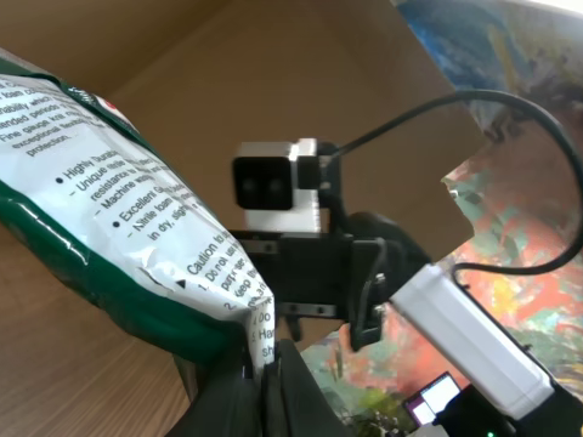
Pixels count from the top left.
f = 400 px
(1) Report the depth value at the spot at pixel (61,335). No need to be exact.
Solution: 0.51 m.
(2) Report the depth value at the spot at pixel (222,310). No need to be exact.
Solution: 0.09 m.
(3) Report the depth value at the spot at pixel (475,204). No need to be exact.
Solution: 2.72 m.
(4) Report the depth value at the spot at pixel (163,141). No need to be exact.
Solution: 0.94 m.
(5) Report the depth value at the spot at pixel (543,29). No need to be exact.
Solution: 2.08 m.
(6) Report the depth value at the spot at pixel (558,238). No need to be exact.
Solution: 2.73 m.
